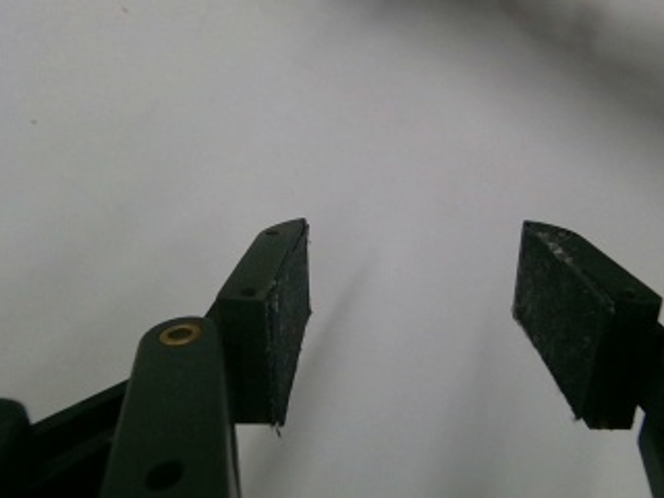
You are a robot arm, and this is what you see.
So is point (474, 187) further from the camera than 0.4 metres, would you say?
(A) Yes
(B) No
(B)
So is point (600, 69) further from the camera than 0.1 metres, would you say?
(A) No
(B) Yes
(B)
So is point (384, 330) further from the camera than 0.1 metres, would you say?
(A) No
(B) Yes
(B)
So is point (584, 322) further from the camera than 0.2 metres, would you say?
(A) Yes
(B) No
(B)
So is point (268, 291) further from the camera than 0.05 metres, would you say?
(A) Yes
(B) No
(A)
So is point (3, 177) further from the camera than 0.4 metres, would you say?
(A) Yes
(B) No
(B)
